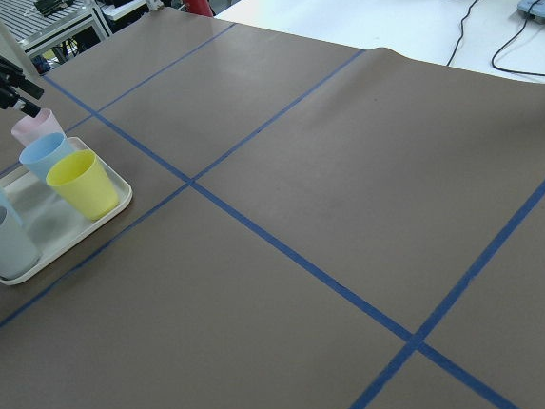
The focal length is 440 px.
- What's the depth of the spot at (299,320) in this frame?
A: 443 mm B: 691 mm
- A
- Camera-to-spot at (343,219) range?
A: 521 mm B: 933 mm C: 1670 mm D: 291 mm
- A
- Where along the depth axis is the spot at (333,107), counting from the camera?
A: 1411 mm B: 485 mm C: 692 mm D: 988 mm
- C
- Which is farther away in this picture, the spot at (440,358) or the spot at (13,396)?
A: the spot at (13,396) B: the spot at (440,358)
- A
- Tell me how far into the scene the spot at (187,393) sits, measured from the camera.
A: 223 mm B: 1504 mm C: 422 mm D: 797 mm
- C
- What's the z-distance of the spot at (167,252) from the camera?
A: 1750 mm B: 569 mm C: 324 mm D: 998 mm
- B
